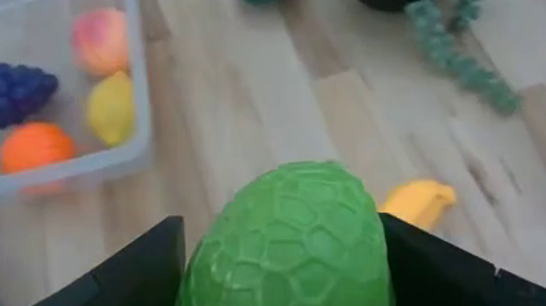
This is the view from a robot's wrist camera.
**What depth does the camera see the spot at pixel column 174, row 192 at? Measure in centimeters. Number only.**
31.1

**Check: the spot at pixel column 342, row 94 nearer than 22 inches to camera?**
yes

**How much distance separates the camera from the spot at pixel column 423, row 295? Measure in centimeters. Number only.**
8.2

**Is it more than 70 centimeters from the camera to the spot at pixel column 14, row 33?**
no

